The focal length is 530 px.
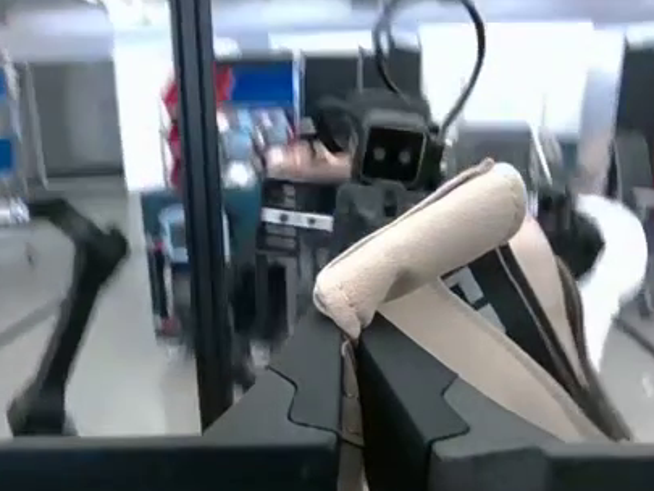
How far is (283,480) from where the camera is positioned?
0.035 metres

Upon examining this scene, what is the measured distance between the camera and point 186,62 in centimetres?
53.4

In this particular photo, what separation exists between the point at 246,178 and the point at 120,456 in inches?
104.35

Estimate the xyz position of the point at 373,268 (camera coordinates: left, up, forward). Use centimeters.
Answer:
(-0.8, -0.4, 9.8)

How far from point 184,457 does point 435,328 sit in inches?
3.75

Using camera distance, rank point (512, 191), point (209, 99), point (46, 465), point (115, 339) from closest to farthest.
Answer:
point (46, 465) → point (512, 191) → point (209, 99) → point (115, 339)

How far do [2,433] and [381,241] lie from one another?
8.419 feet

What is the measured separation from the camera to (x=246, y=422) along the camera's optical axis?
61mm

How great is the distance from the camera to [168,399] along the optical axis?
7.896 ft

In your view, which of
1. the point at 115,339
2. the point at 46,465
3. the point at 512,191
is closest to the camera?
the point at 46,465

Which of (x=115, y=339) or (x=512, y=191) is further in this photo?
(x=115, y=339)

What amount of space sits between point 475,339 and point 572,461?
0.094 meters

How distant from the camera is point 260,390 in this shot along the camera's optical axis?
0.225 ft

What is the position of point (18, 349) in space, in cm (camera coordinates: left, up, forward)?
(175.0, -59.0, 285.8)

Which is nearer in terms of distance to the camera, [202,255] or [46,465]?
[46,465]

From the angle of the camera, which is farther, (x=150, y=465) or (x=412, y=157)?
(x=412, y=157)

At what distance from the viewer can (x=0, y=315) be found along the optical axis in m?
3.342

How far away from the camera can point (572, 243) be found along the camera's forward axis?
655mm

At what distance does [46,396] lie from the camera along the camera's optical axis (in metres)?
0.679

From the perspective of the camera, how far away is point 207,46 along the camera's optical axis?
0.536 meters

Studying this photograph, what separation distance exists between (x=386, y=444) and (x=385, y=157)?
0.314 metres

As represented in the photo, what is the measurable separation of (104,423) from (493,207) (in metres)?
2.454

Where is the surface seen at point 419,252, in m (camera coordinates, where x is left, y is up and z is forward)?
(-0.017, -0.001, 0.099)
